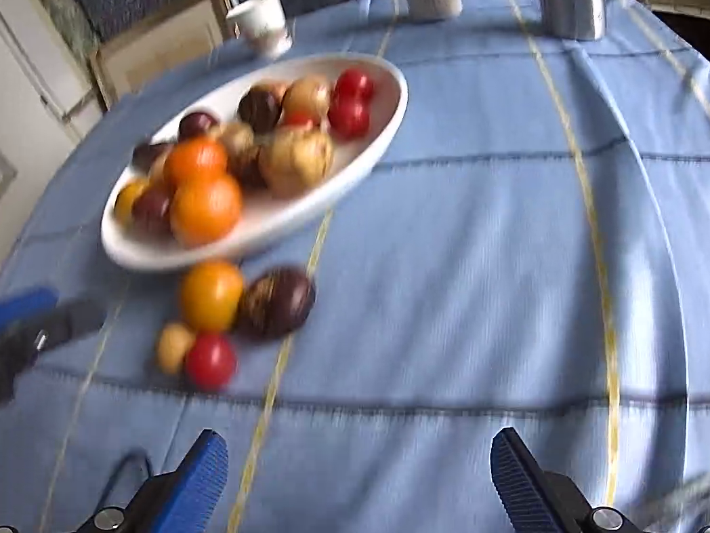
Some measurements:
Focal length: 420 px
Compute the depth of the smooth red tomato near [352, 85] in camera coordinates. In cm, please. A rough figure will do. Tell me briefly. I'd say 28cm.
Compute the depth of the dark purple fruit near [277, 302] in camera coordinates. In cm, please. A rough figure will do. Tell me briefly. I'd say 20cm.
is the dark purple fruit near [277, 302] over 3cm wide Yes
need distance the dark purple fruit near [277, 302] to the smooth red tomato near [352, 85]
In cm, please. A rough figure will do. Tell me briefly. About 19cm, straight-line.
